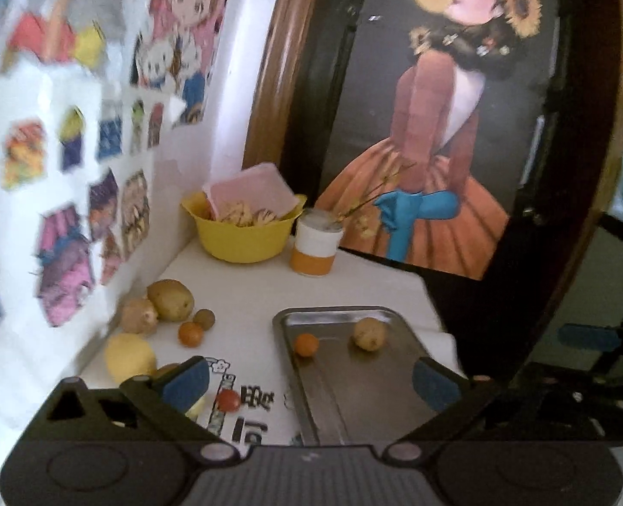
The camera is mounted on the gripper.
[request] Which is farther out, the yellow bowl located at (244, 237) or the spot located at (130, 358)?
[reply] the yellow bowl
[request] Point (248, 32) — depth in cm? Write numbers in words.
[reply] fifty-three centimetres
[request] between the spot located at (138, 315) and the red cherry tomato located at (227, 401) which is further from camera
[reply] the spot located at (138, 315)
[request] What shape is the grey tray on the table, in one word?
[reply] rectangular
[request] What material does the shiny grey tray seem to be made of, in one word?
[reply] metal
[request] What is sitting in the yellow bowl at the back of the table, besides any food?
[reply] a pink container
